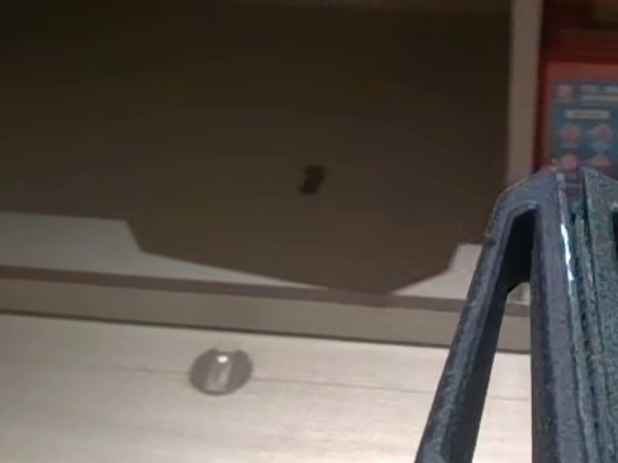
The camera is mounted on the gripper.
* **the spot at column 355, row 362 depth from viewpoint:** 956 millimetres.
* **the spot at column 9, row 48 farther than the spot at column 440, row 329 by:** 347 millimetres.
* **measured depth of the spot at column 203, row 267:** 974 millimetres.
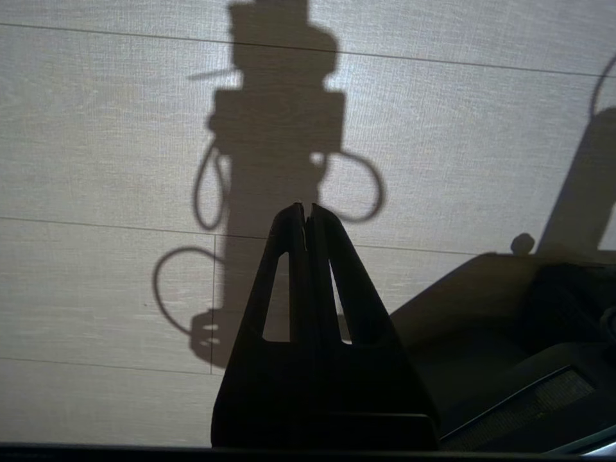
* **the spot at column 407, row 278 depth from viewpoint:** 495 millimetres.
* **measured depth of the spot at column 470, row 419:** 331 millimetres.
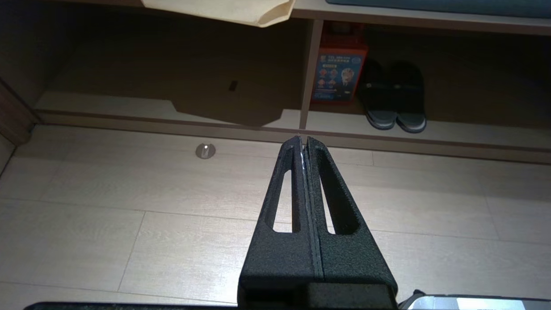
* **the spot at column 515, row 99 depth from viewpoint:** 902 millimetres.
* **measured depth of the spot at column 295, row 116:** 855 millimetres.
